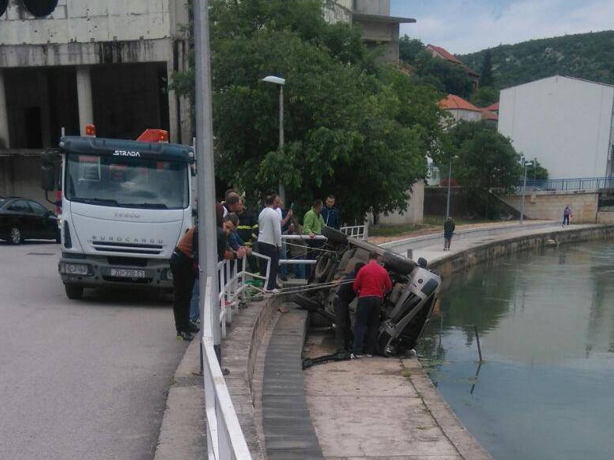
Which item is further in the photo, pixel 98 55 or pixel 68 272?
pixel 98 55

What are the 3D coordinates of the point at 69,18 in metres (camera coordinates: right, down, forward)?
(-10.71, -9.54, 27.81)

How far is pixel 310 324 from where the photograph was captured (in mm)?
11646

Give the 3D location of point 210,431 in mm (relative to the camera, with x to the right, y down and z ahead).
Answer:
(-582, 1216, 3733)

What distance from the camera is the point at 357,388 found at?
8691 mm

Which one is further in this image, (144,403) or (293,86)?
(293,86)

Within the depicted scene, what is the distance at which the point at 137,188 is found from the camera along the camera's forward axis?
1004 centimetres

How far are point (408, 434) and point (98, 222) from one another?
5.67 meters

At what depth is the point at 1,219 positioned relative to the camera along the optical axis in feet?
60.0

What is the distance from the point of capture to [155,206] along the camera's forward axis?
993 cm

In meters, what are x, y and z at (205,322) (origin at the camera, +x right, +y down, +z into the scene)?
(-0.78, 0.71, 4.76)

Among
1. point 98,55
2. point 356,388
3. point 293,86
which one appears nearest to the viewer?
point 356,388

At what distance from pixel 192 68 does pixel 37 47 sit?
886 centimetres

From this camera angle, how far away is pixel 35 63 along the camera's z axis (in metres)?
28.8

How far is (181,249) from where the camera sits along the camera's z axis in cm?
752

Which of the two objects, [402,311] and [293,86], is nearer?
[402,311]

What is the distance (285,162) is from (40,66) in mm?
16129

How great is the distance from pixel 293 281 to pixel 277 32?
12693mm

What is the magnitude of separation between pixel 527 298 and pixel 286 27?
1313 cm

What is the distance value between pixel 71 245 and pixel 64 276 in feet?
1.79

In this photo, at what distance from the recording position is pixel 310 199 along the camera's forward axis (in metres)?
21.5

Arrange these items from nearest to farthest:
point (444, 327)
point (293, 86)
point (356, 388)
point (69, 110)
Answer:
point (356, 388) → point (444, 327) → point (293, 86) → point (69, 110)

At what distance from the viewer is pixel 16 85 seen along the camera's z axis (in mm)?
34868
